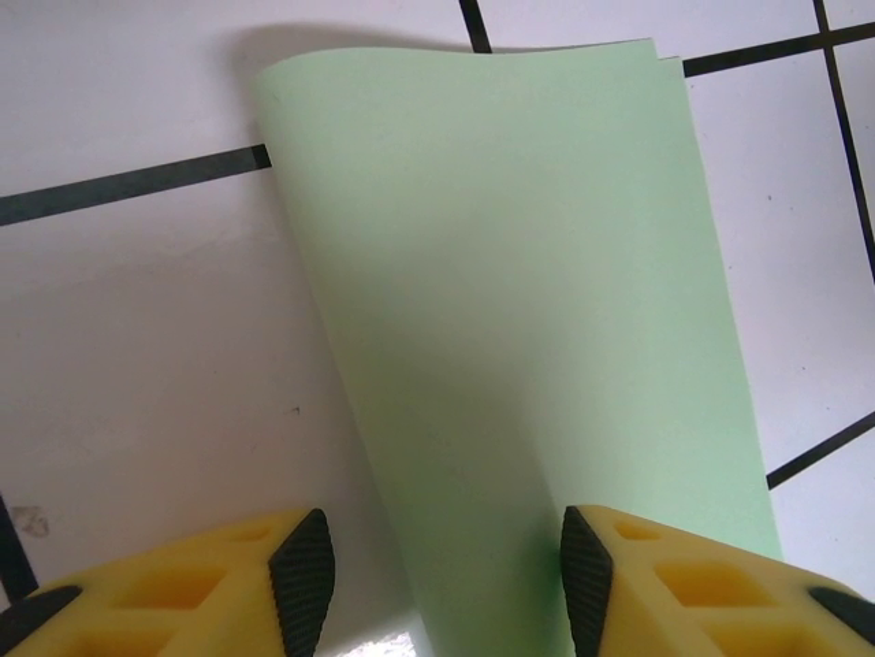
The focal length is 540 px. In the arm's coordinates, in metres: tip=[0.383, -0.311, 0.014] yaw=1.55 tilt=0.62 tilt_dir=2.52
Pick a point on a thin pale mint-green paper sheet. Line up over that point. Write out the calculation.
Thin pale mint-green paper sheet: at (499, 212)
Going straight down, the gripper lands at: (434, 521)
Error right in the image ≈ 0.014 m
Error up in the image ≈ 0.058 m
Image right, in the arm's axes = (cos(yaw), sin(yaw)) = (cos(1.55), sin(1.55)) = (0.021, 1.000)
Image up, in the arm's axes = (-sin(yaw), cos(yaw)) = (-1.000, 0.021)
Move = error right × image right + error up × image up = 0.014 × (0.021, 1.000) + 0.058 × (-1.000, 0.021) = (-0.058, 0.015) m
New position = tip + move = (0.383, -0.311) + (-0.058, 0.015) = (0.325, -0.296) m
Length of the move = √((-0.058)² + 0.015²) = 0.060 m
Lined up before the move (within 0.02 m)? 0.060 ≥ 0.02, so no
